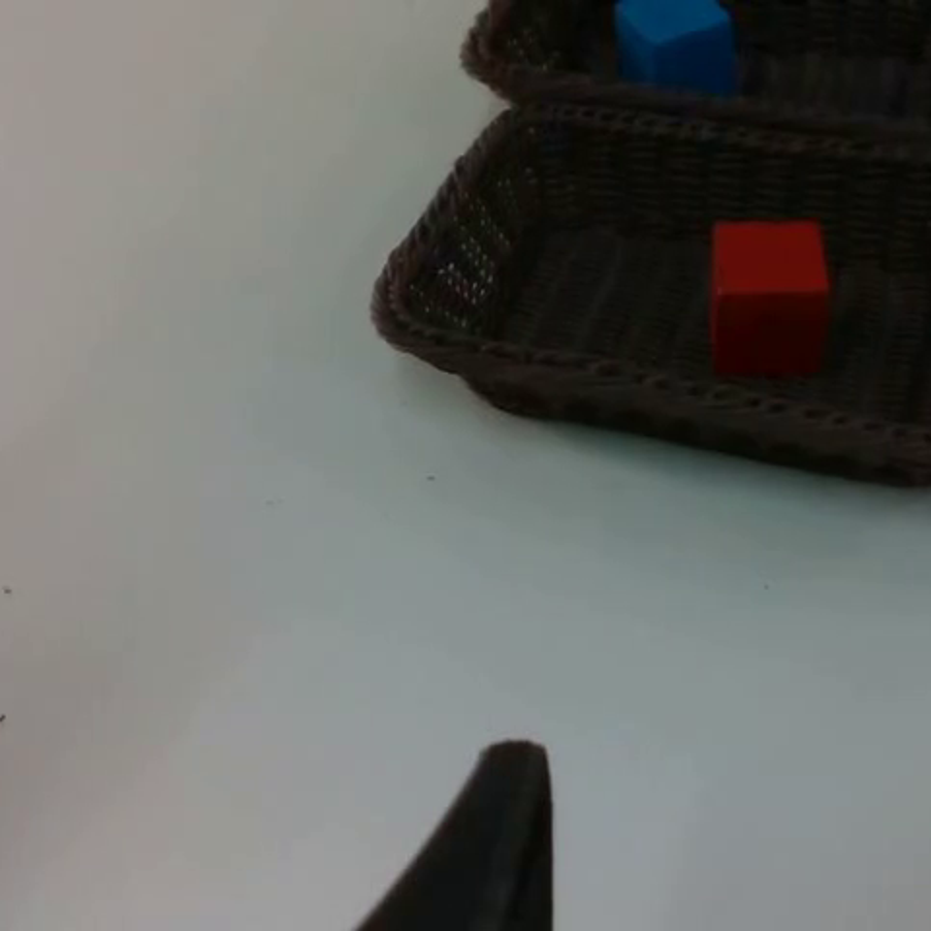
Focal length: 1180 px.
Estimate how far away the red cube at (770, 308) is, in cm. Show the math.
True size ≈ 6.9 cm
Edge pixels: (770, 222), (770, 375)
Apparent size = 375 - 222 = 153 px
Distance = focal length × true size / apparent size = 1180 × 6.9 / 153 = 53.2 cm
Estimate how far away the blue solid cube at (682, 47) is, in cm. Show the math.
True size ≈ 6.3 cm
Edge pixels: (619, 47), (734, 47)
Apparent size = 734 - 619 = 115 px
Distance = focal length × true size / apparent size = 1180 × 6.3 / 115 = 64.6 cm
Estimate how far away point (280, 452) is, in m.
0.545
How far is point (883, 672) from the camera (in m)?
0.448
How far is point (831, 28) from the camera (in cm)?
71.3
